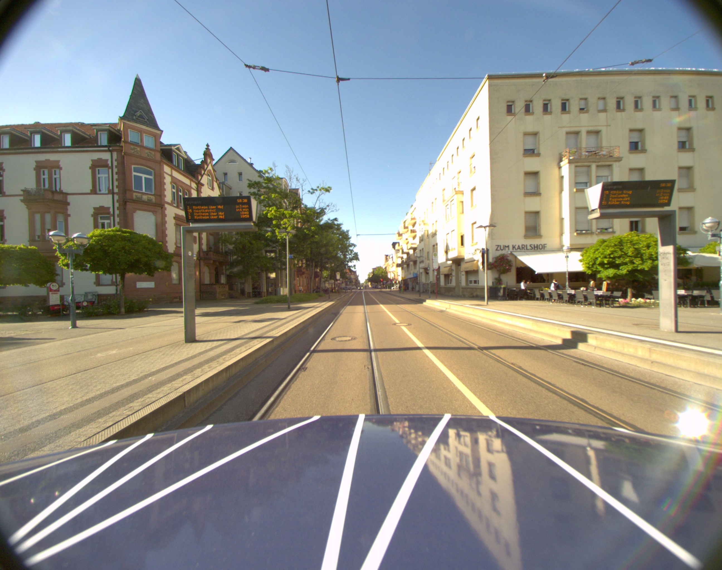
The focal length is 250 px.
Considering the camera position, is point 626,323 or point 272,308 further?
point 272,308

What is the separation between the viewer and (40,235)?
2122cm

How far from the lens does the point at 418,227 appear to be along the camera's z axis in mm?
47788

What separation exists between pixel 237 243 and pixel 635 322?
32.6m

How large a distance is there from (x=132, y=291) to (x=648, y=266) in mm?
36033

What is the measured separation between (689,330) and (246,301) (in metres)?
29.1

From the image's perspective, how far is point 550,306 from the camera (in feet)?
47.9

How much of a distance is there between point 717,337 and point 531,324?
12.2 feet

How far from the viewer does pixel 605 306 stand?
1323cm

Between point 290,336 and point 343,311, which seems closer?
point 290,336

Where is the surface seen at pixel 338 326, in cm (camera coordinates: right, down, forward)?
(-97, 161, 1042)

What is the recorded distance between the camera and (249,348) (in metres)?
5.70

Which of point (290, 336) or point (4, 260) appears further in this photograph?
point (4, 260)

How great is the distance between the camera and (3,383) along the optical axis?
14.3 ft

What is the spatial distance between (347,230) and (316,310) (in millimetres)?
47699

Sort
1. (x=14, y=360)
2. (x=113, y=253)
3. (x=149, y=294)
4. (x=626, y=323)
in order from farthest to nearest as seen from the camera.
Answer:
(x=149, y=294)
(x=113, y=253)
(x=626, y=323)
(x=14, y=360)

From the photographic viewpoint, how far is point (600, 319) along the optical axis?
365 inches

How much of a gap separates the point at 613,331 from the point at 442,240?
28.6 metres

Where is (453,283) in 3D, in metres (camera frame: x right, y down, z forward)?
(10.87, -0.52, 30.29)

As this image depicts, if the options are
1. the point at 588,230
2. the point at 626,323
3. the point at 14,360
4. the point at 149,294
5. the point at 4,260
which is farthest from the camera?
the point at 149,294

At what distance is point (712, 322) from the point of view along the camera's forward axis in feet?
28.4

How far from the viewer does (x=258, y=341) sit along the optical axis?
6435 millimetres

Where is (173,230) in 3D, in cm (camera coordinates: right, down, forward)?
(-1841, -560, 2466)
